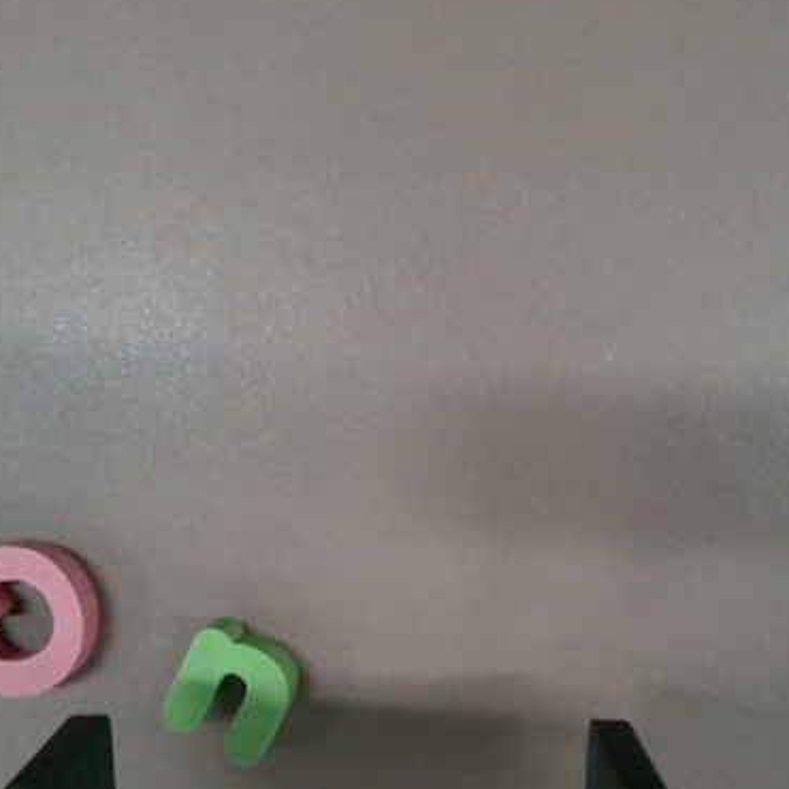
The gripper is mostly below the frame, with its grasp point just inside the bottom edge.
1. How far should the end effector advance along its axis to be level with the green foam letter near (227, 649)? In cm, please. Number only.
0.6
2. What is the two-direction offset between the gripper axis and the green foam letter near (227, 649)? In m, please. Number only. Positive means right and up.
-0.025, 0.022
